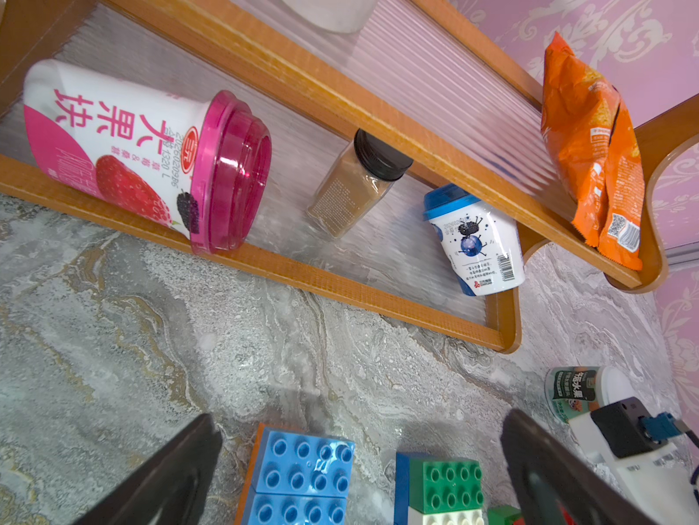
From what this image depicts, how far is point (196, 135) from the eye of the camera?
6.26 inches

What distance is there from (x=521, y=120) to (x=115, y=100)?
0.901ft

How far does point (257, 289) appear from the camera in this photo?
0.254 m

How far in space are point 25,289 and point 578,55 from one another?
23.82 inches

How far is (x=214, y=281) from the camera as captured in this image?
0.791 ft

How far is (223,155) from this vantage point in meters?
0.163

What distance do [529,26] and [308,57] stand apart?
0.390m

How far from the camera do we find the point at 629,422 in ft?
0.658

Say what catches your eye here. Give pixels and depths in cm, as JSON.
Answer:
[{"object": "blue block", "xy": [299, 477], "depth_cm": 19.3}, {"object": "green-labelled can", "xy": [581, 391], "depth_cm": 34.3}]

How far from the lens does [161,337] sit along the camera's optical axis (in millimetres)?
216

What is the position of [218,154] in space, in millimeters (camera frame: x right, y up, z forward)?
(-70, 54, 161)

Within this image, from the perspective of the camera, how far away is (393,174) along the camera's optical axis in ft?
0.667

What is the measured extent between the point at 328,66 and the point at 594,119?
0.181 meters

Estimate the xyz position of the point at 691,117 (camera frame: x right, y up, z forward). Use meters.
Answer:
(0.290, 0.115, 0.235)

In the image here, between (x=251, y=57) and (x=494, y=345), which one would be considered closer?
(x=251, y=57)

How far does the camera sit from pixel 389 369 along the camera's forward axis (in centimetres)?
28.8

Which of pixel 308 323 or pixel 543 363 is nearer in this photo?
pixel 308 323
